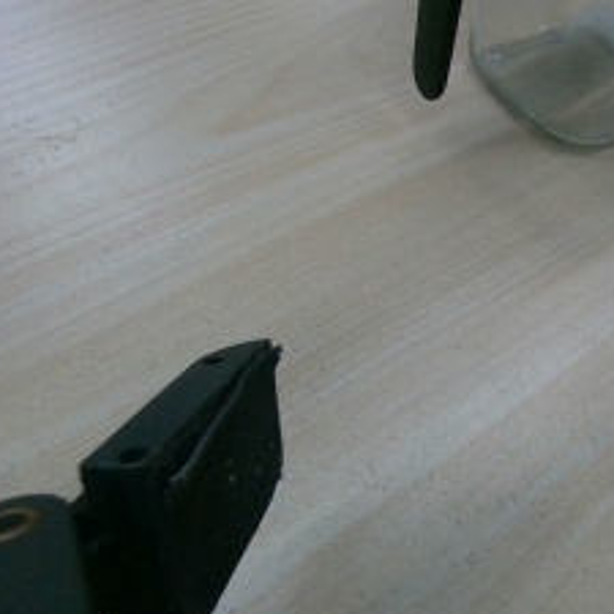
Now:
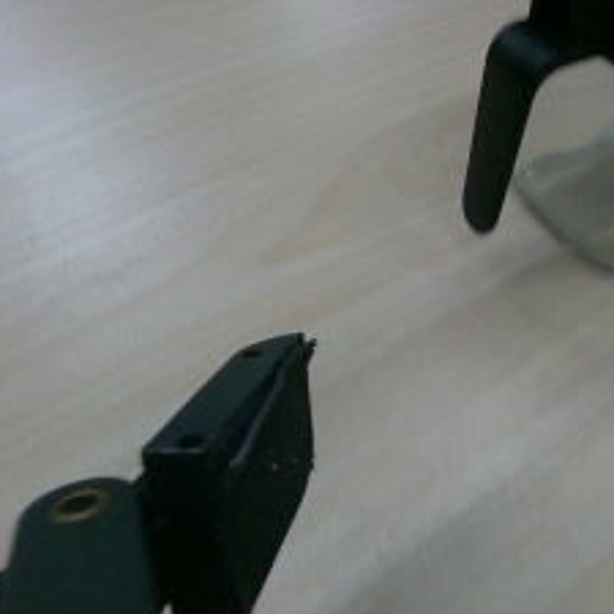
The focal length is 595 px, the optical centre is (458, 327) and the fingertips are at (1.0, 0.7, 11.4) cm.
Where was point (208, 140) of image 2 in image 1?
[169, 16]
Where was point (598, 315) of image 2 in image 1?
[549, 186]
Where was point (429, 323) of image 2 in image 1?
[380, 188]
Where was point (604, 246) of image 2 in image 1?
[562, 125]
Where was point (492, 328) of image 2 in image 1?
[442, 194]
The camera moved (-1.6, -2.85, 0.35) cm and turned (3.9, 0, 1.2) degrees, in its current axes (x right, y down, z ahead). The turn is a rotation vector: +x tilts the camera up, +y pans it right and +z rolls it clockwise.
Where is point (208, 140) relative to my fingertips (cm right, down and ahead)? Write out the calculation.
Same point in image 1: (169, 16)
Lens distortion: small
Without the rotation = (169, 16) rotated by (-3.9, 0, -1.2) degrees = (172, 72)
Parallax in y = 72 − 140 = -68 px
Pixels from centre = 72 − 327 = -255 px
Depth = (focal length × move down − pixels from centre × move ahead) / parallax = (595 × (-2.85) − (-255) × 0.35) / (-68) = (-1695.75 − (-89.25)) / (-68) = -1606.5 / (-68) = 23.6 cm
Right of the camera = (x − centre x) × depth / focal length = (208 − 458) × 23.6 / 595 = -9.9 cm
Down from the camera = (y − centre y) × depth / focal length = (140 − 327) × 23.6 / 595 = -7.4 cm
From the fingertips = (right, down, depth) − fingertips = (-9.9, -7.4, 23.6) − (1.0, 0.7, 11.4) = (-10.9, -8.1, 12.2) cm
Between the fingers? no
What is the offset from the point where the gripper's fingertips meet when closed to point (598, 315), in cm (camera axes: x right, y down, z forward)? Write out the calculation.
Same point in image 1: (549, 186)
Lens distortion: small
Without the rotation = (549, 186) rotated by (-3.9, 0, -1.2) degrees = (545, 226)
Parallax in y = 226 − 315 = -89 px
Pixels from centre = 226 − 327 = -101 px
Depth = (focal length × move down − pixels from centre × move ahead) / parallax = (595 × (-2.85) − (-101) × 0.35) / (-89) = (-1695.75 − (-35.35)) / (-89) = -1660.4 / (-89) = 18.7 cm
Right of the camera = (x − centre x) × depth / focal length = (598 − 458) × 18.7 / 595 = 4.4 cm
Down from the camera = (y − centre y) × depth / focal length = (315 − 327) × 18.7 / 595 = -0.4 cm
From the fingertips = (right, down, depth) − fingertips = (4.4, -0.4, 18.7) − (1.0, 0.7, 11.4) = (3.4, -1.1, 7.3) cm
Between the fingers? no
